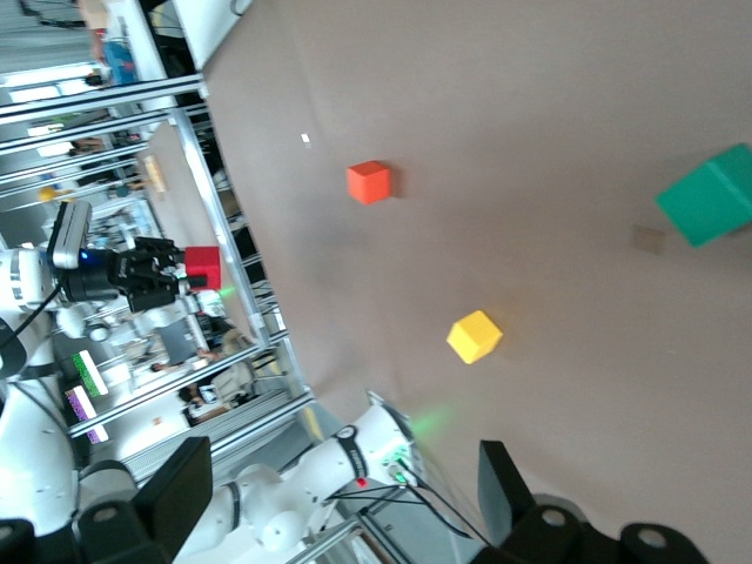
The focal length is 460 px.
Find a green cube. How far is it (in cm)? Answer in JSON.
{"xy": [709, 205], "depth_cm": 32.0}
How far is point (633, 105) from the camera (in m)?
0.384
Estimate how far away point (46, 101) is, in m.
1.235
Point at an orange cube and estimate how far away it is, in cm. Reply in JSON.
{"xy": [369, 179], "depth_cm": 72.4}
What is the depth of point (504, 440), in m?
0.755
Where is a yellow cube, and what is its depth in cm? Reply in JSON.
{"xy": [474, 337], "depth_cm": 64.3}
